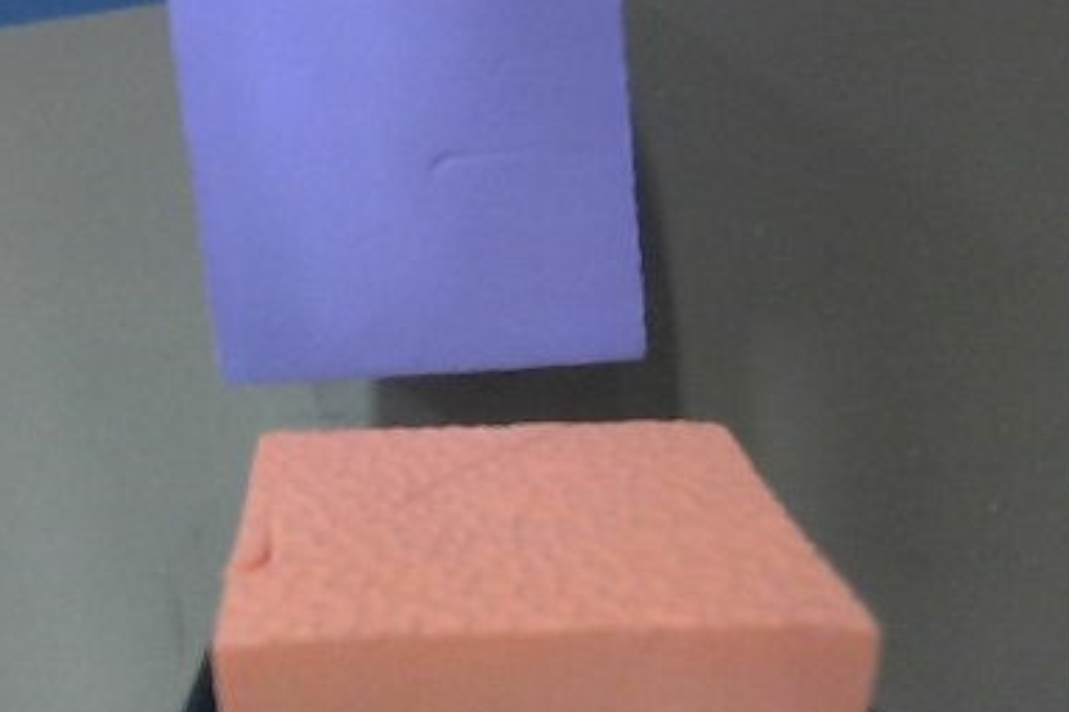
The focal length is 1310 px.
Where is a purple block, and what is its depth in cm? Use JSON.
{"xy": [408, 110], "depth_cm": 17.7}
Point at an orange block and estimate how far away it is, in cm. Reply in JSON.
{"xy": [545, 671], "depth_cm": 11.5}
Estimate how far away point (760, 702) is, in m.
0.116
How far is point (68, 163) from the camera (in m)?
0.242
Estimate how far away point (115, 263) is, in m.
0.245
